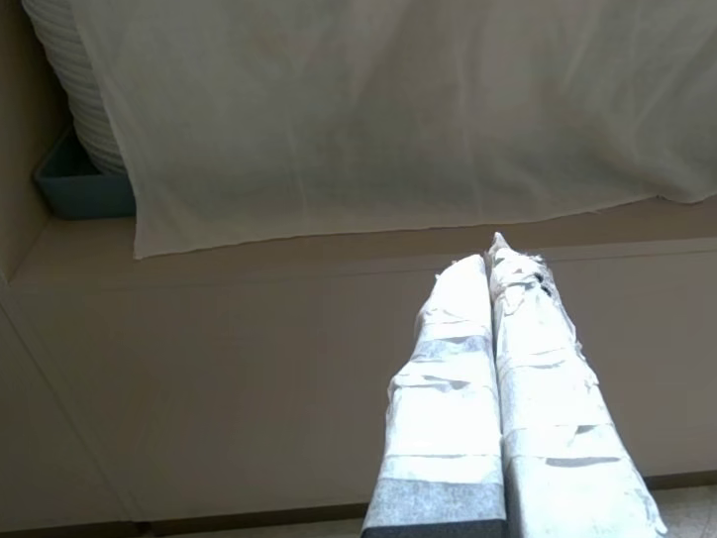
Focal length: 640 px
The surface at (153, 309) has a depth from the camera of 57.2 centimeters.
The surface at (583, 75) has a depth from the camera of 52.4 centimeters.
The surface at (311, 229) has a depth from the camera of 56.8 centimeters.
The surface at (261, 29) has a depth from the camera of 51.4 centimeters.
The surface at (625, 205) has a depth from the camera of 55.7 centimeters.
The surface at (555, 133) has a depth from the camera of 54.3 centimeters.
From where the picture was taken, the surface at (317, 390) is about 63.3 centimeters away.
